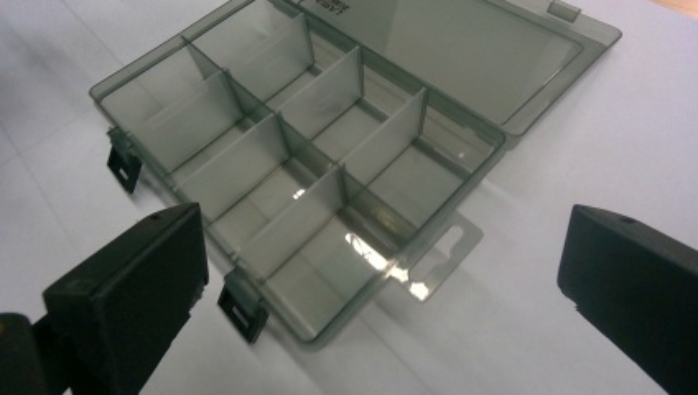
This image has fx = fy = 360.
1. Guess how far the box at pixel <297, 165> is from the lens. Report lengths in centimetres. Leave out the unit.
22
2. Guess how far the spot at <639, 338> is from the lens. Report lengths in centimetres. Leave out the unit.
7
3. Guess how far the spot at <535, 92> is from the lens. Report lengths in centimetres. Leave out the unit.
23
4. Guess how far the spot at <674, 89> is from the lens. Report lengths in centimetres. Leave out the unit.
22
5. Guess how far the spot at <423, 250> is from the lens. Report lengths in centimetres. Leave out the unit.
15
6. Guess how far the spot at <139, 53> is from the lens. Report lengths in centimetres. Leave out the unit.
28
